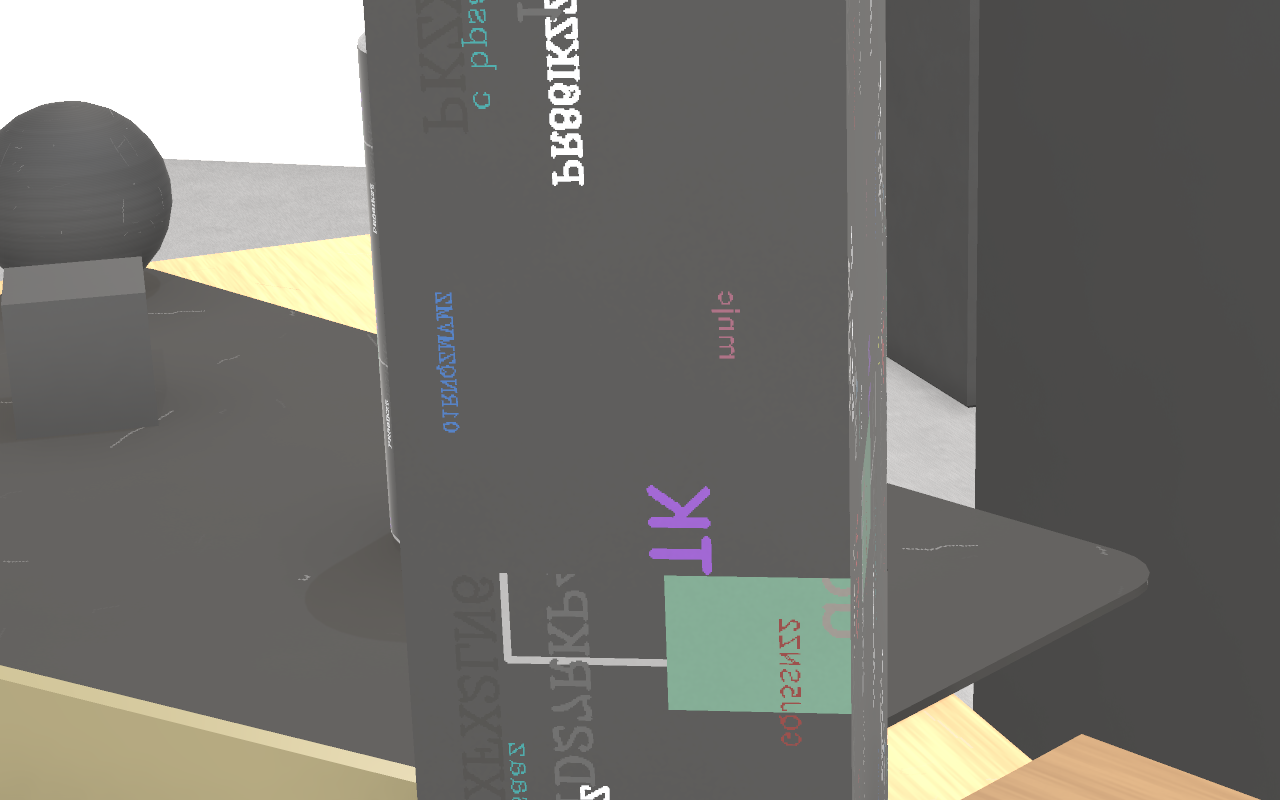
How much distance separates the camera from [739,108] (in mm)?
312

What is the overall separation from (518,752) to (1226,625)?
0.630 metres

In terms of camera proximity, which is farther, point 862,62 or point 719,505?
point 862,62

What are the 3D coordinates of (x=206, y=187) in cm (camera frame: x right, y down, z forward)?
(-68.4, -33.5, 407.4)

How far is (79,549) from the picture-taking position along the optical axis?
666 mm

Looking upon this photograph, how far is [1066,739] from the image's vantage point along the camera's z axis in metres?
1.061

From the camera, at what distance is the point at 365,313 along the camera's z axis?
0.866m

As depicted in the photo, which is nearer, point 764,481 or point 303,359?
point 764,481

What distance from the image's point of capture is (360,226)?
3814 mm

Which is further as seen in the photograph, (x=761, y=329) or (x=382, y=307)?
(x=382, y=307)

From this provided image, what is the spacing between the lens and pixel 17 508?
0.696 metres

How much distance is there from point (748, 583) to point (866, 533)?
0.054 metres

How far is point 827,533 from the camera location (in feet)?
1.079

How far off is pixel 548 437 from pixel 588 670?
0.033m

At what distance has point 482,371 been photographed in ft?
1.075

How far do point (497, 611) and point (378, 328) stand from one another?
1.008 ft

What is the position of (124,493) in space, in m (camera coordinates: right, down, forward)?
(-0.140, 0.025, 0.704)
